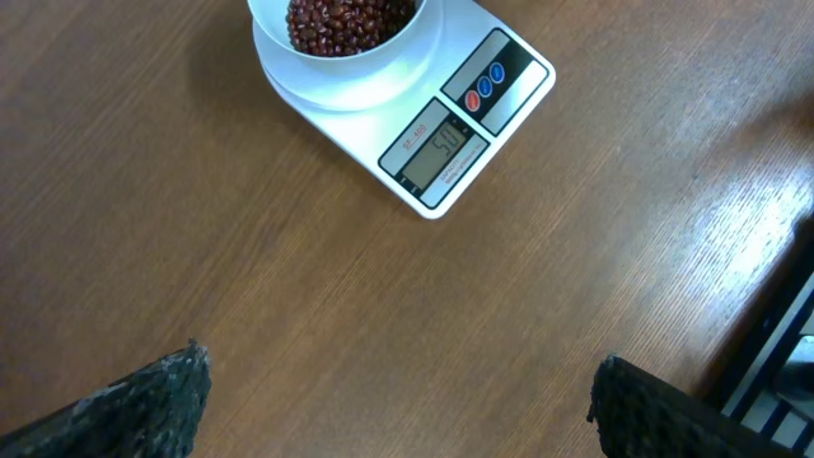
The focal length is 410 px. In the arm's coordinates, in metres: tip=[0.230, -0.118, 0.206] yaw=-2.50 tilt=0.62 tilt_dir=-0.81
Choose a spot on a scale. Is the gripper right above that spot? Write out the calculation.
Scale: pixel (422, 115)
Spot straight below the gripper: (430, 321)
Offset right in the image ≈ -0.005 m
Offset up in the image ≈ 0.152 m
Image right, in the arm's axes = (cos(yaw), sin(yaw)) = (cos(-2.50), sin(-2.50)) = (-0.801, -0.598)
Image up, in the arm's axes = (-sin(yaw), cos(yaw)) = (0.598, -0.801)
Move = offset right × image right + offset up × image up = -0.005 × (-0.801, -0.598) + 0.152 × (0.598, -0.801) = (0.095, -0.119) m
New position = tip + move = (0.230, -0.118) + (0.095, -0.119) = (0.325, -0.237) m
Length of the move = √(0.095² + (-0.119)²) = 0.152 m
Lined up (within 0.02 m)? 0.152 ≥ 0.02, so no
